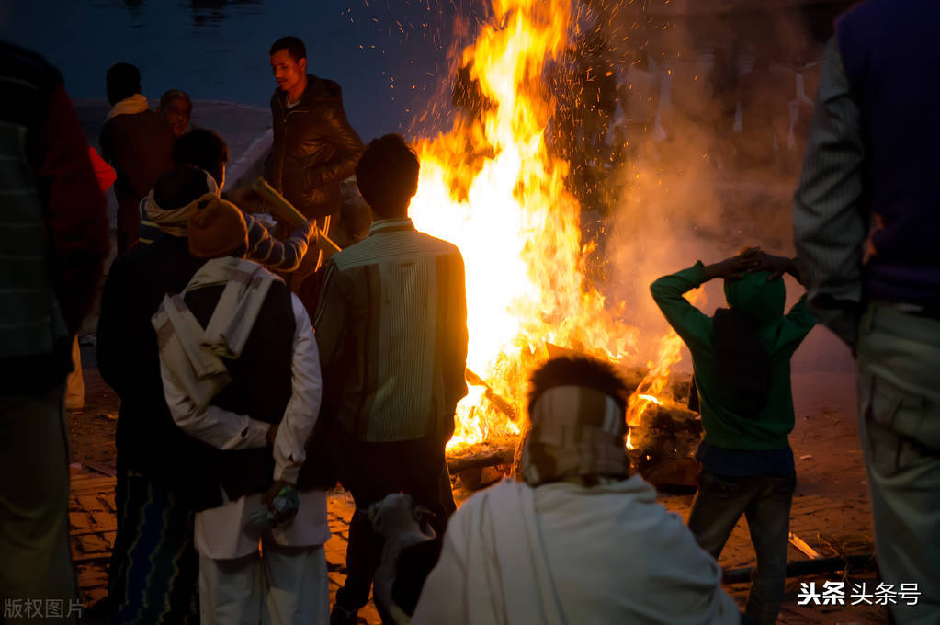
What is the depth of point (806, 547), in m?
5.348
